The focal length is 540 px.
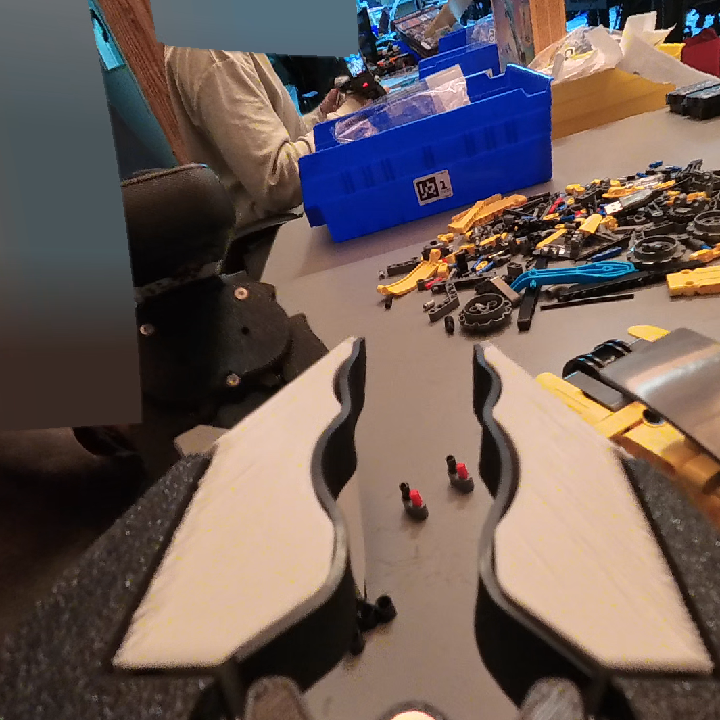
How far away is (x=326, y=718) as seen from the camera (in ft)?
0.649

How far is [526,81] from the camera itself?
66.6 cm

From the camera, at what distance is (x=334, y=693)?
0.672 ft

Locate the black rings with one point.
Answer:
(378, 610)

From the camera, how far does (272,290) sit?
0.891ft

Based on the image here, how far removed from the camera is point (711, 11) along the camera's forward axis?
10.169 ft

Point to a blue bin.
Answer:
(429, 164)

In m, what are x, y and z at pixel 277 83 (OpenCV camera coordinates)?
(-0.158, -0.588, 1.247)

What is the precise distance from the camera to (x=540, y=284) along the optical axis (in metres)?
0.403

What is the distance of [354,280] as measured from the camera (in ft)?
1.812

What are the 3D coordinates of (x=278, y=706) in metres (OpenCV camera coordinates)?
(-0.008, 0.037, 0.057)

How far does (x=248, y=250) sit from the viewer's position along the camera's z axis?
1168mm
